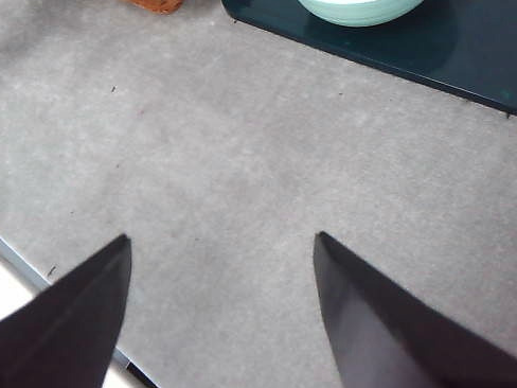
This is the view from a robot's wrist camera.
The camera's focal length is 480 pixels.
Based on the image, should the gripper go right or left to steer clear of the dark tray at 474,42?
left
In this image, which way should the gripper move vertically to get farther from the dark tray at 474,42? Answer up or down.
down
gripper goes 20 in forward, fingertips short of the dark tray at 474,42?
no
